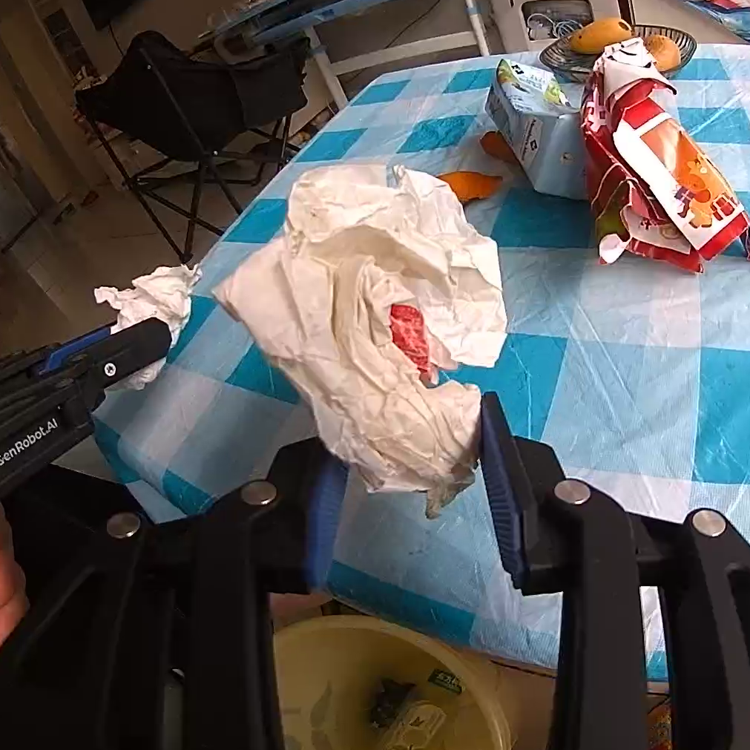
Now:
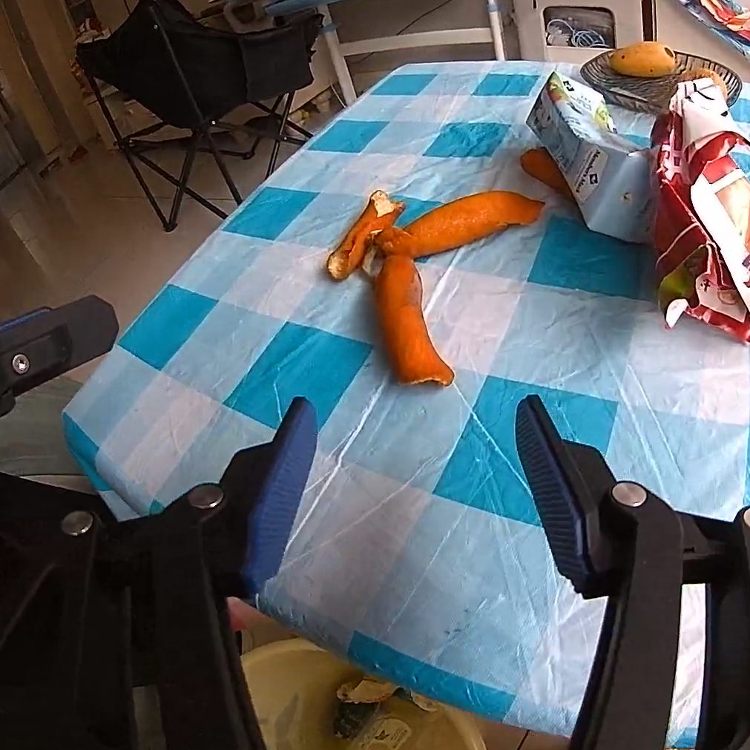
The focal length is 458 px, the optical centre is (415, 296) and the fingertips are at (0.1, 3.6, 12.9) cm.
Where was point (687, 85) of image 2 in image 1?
[614, 47]
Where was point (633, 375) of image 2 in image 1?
[582, 313]
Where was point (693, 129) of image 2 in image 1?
[613, 82]
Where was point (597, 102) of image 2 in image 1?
[548, 81]
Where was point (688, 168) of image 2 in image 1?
[611, 118]
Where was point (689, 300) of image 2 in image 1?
[620, 234]
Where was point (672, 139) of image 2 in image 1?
[596, 96]
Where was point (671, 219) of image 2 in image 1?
[598, 166]
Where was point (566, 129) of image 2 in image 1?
[509, 106]
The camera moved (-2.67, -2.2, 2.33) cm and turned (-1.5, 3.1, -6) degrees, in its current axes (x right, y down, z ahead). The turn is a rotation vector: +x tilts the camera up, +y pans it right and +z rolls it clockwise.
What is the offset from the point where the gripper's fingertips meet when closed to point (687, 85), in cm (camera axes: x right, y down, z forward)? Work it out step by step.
Same point in image 1: (614, 47)
Lens distortion: too large to triangulate
Depth by eye ≈ 17.8 cm
Right of the camera ≈ 13.3 cm
Down from the camera ≈ -10.4 cm
From the fingertips = (right, down, depth) - fingertips = (13.3, -10.4, 17.8) - (0.1, 3.6, 12.9) = (13.2, -14.0, 4.9) cm
Would the fingertips close on that exact spot? no
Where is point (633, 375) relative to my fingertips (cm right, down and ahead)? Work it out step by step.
Same point in image 1: (582, 313)
Lens distortion: too large to triangulate
Depth by eye ≈ 16.5 cm
Right of the camera ≈ 8.6 cm
Down from the camera ≈ 3.1 cm
From the fingertips = (right, down, depth) - fingertips = (8.6, 3.1, 16.5) - (0.1, 3.6, 12.9) = (8.5, -0.5, 3.6) cm
Would the fingertips close on that exact spot? no
